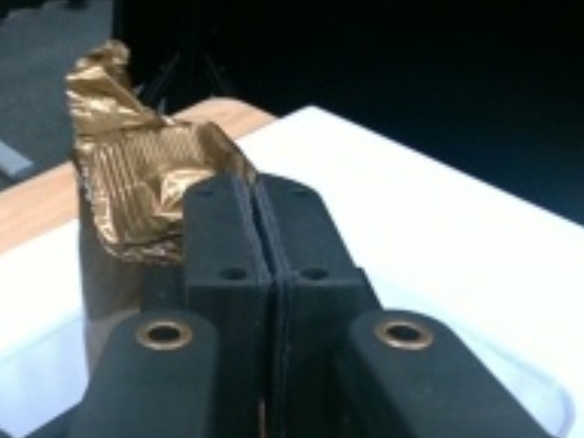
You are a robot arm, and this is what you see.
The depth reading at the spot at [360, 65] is 109.1 centimetres.
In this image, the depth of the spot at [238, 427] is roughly 8.7 centimetres.
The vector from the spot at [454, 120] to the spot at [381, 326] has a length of 94.7 centimetres.
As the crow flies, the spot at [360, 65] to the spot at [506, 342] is 79.6 centimetres.
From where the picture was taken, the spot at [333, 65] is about 113.5 centimetres away.
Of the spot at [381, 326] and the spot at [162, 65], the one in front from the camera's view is the spot at [381, 326].
